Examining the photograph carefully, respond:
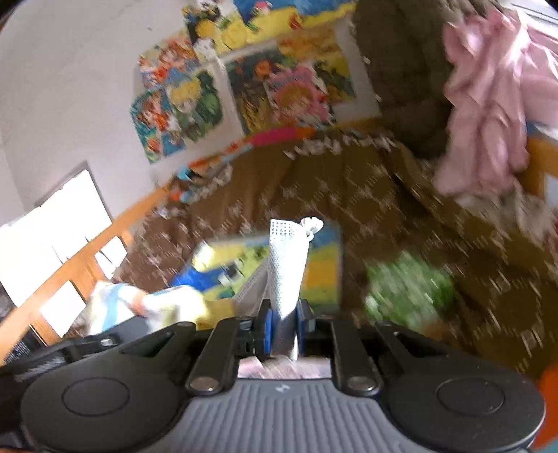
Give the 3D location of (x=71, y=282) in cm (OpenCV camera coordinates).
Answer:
(-57.8, 14.5, 56.7)

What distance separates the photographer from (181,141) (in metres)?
1.240

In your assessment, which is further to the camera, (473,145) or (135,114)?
(135,114)

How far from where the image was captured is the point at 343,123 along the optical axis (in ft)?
3.601

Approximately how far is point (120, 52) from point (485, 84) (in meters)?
1.600

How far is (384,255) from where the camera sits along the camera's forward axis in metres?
0.403

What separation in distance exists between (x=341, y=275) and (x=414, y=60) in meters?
0.637

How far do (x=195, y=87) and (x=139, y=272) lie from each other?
3.038 feet

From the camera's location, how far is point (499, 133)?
0.330 metres

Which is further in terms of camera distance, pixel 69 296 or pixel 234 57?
pixel 234 57

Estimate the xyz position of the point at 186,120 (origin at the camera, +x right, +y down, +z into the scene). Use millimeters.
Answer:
(-453, -523, 1187)

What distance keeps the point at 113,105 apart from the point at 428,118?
1507mm

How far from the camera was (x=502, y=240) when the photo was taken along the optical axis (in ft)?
0.875

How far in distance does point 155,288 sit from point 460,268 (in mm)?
593

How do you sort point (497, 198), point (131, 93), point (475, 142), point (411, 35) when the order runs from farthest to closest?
point (131, 93), point (411, 35), point (475, 142), point (497, 198)

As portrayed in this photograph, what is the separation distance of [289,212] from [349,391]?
0.630m

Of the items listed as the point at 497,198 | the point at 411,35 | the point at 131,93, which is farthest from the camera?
the point at 131,93

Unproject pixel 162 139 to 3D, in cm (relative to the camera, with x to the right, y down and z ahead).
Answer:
(-60.3, -45.7, 124.3)

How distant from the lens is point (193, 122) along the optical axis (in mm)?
1188

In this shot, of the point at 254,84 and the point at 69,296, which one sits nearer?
the point at 69,296

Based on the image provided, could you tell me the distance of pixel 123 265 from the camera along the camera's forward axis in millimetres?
698

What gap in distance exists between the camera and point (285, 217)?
67.2cm

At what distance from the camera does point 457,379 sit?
0.150ft
